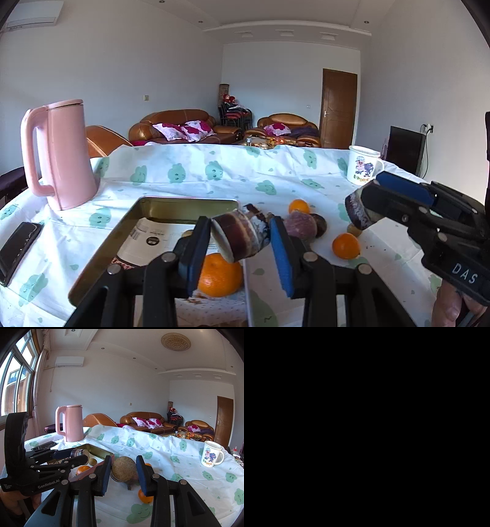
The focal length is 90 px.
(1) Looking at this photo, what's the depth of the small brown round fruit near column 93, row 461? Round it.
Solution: 0.3 m
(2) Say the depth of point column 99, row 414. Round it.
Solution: 1.6 m
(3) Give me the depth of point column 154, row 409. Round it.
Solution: 3.7 m
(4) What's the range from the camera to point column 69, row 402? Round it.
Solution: 2.0 m
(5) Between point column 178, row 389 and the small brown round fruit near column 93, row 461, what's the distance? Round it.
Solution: 5.0 m
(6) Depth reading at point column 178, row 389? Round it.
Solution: 3.7 m
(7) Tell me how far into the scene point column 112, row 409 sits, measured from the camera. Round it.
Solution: 2.8 m
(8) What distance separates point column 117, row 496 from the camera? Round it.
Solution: 0.2 m
